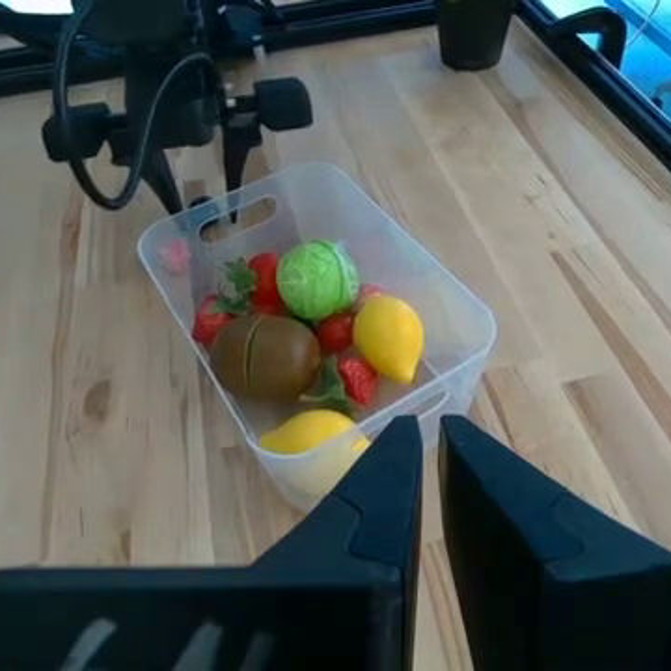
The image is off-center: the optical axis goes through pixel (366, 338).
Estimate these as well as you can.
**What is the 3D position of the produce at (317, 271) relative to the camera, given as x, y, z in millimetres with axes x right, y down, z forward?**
(-36, -39, 370)

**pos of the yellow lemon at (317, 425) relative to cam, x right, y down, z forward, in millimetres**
(-29, 45, 298)

